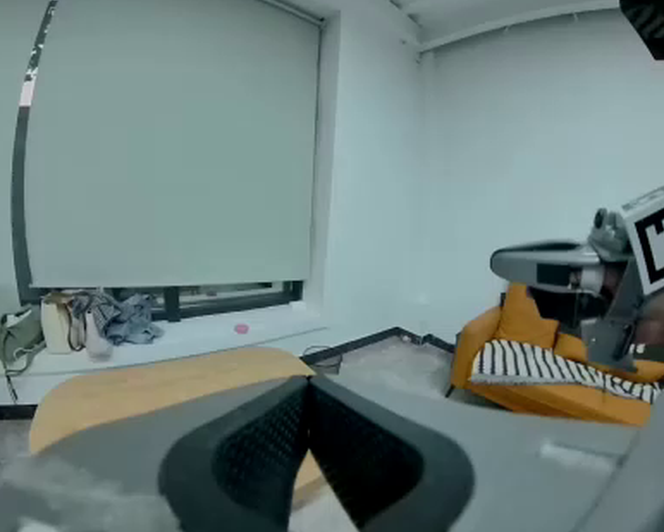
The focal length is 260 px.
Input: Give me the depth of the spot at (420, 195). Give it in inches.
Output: 85.5 inches.
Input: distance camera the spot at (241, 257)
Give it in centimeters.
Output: 151.3 centimeters.
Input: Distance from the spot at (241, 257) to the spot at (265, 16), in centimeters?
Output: 158.9 centimeters.
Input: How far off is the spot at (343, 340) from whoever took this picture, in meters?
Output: 1.964 meters.
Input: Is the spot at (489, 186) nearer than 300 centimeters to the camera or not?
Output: Yes.
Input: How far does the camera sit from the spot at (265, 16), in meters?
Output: 1.189 meters.
